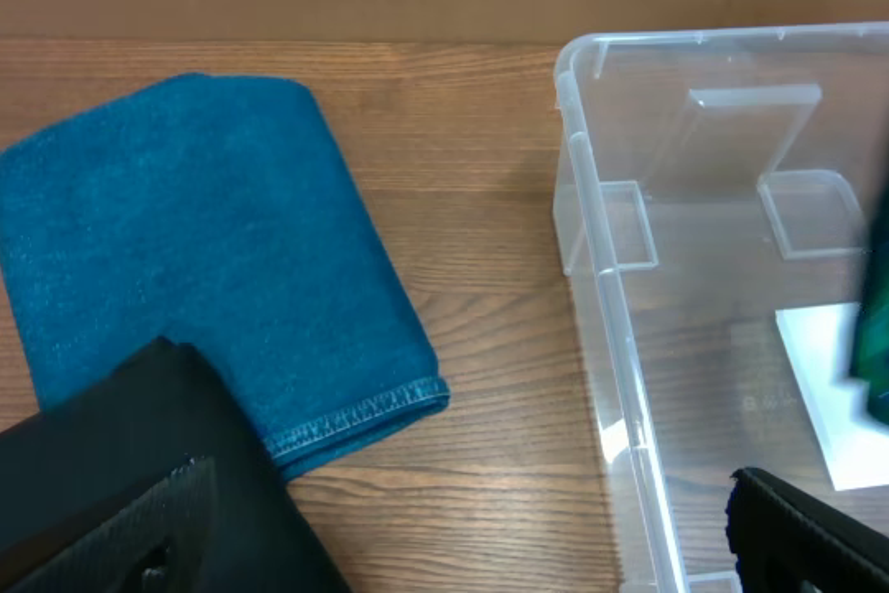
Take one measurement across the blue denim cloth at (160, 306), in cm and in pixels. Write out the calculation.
Actual span ≈ 22.5 cm
Edges: (28, 365), (367, 216)
Apparent span = √((367 − 28)² + (365 − 216)²) = 370 px
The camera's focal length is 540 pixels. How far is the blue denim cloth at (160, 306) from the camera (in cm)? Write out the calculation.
Depth = focal length × actual span / apparent span = 540 × 22.5 / 370 = 32.8 cm
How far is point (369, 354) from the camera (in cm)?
32.0
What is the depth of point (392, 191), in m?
0.427
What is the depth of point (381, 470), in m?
0.340
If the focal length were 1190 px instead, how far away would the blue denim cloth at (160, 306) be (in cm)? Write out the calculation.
Depth = focal length × actual span / apparent span = 1190 × 22.5 / 370 = 72.4 cm
